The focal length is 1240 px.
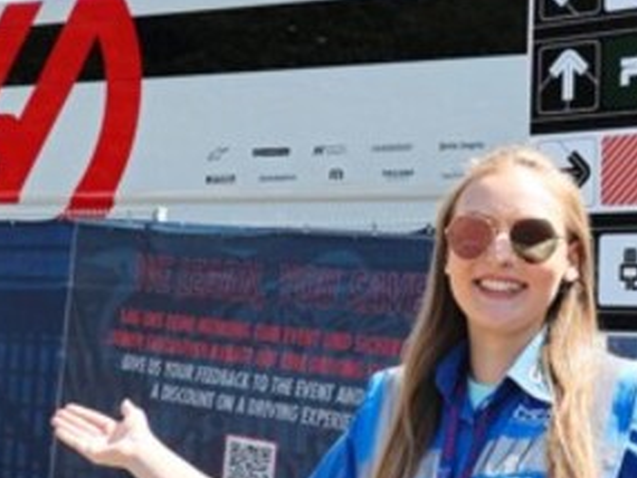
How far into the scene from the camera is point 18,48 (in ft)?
38.2

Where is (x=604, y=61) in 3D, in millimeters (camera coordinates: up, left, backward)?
(564, -903, -3828)

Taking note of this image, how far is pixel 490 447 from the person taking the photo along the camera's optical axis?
70.4 inches

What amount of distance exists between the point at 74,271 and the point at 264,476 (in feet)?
6.80

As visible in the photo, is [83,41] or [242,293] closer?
[242,293]

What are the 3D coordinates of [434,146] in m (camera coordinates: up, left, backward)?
(0.66, -0.83, -8.82)

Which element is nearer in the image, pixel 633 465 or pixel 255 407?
pixel 633 465

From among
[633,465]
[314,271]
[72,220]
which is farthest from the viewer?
[72,220]

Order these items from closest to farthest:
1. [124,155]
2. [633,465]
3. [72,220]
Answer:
[633,465], [72,220], [124,155]

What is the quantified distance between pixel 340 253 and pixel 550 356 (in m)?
4.90

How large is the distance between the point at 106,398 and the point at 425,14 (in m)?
3.56

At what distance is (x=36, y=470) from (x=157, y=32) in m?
4.09

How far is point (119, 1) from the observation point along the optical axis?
35.6 ft

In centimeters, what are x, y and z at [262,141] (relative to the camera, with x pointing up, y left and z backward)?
(78, 43, -1003)

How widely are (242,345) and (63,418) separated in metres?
4.64

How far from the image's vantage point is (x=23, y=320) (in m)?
8.37

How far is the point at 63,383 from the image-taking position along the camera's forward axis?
317 inches

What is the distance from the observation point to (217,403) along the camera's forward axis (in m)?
7.17

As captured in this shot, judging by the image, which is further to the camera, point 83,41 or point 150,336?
point 83,41

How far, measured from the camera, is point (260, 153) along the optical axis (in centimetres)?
1002

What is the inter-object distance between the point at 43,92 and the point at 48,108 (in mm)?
153

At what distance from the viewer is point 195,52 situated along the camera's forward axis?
1042cm

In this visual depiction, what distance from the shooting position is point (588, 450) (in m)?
1.70
